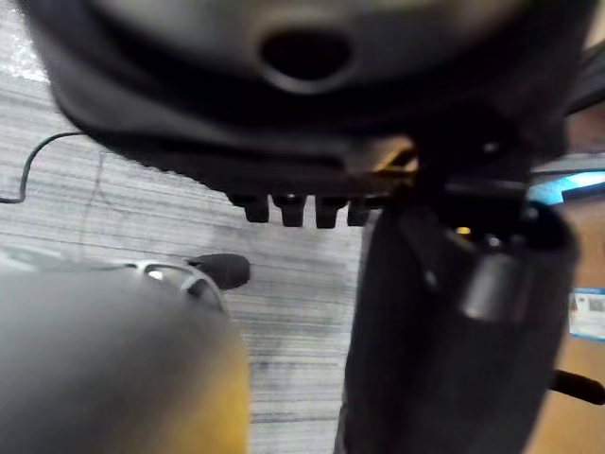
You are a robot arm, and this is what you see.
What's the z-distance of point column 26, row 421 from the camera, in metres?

roughly 0.080 metres

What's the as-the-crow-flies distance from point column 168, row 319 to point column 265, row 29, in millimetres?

roughly 136 millimetres

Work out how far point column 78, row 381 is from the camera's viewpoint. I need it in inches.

roughly 4.0 inches

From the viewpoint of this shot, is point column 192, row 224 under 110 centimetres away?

yep

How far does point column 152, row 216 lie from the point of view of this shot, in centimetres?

roughly 54.8 centimetres

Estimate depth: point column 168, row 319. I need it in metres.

roughly 0.139 metres

